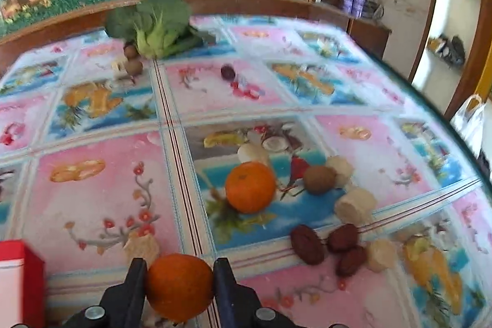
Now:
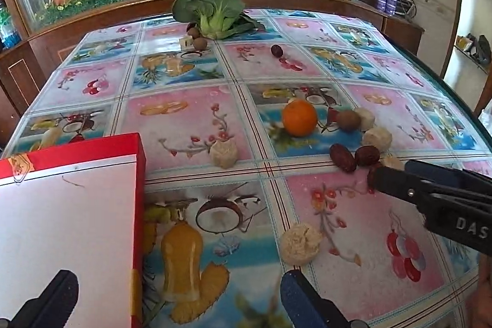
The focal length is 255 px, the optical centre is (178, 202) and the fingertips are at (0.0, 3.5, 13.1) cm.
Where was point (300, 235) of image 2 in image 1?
out of view
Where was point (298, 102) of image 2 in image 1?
[249, 167]
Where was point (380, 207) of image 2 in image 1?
[351, 308]
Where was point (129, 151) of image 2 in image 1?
[18, 259]
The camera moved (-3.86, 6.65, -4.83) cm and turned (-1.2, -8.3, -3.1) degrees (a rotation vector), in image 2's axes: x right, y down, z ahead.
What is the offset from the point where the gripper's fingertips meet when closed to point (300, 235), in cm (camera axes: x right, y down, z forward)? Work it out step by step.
Match in image 1: out of view, so can't triangulate
Depth by eye ≈ 14.1 cm
Right of the camera ≈ 7.4 cm
Down from the camera ≈ 2.0 cm
From the fingertips = (right, down, depth) - fingertips = (7.4, 2.0, 14.1) - (0.0, 3.5, 13.1) = (7.4, -1.5, 1.0) cm
Would the fingertips close on that exact spot? no
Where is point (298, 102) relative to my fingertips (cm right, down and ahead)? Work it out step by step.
Match in image 1: (249, 167)
Lens distortion: too large to triangulate
Depth by eye ≈ 19.7 cm
Right of the camera ≈ 10.7 cm
Down from the camera ≈ -8.9 cm
From the fingertips = (right, down, depth) - fingertips = (10.7, -8.9, 19.7) - (0.0, 3.5, 13.1) = (10.7, -12.4, 6.6) cm
Would the fingertips close on that exact spot? no
